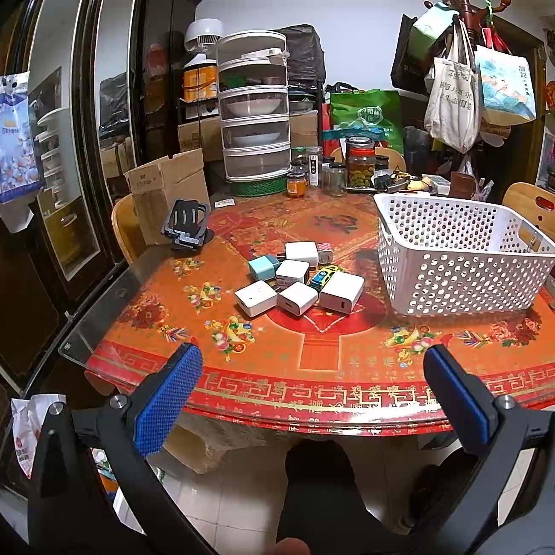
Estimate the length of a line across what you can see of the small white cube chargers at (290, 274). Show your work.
Physical size: about 4.9 cm
Endpoints: (275, 274), (306, 276)
Size in pixels = sqrt((306 - 275)^2 + (276 - 274)^2) = 31 px
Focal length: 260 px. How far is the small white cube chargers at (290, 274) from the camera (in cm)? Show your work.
Depth = focal length * physical size / size in pixels = 260 * 4.9 / 31 = 41.1 cm
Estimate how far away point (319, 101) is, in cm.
113.6
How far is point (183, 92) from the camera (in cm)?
107.8
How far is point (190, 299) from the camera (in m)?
0.414
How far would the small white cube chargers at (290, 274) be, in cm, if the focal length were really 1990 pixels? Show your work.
Depth = focal length * physical size / size in pixels = 1990 * 4.9 / 31 = 314.5 cm
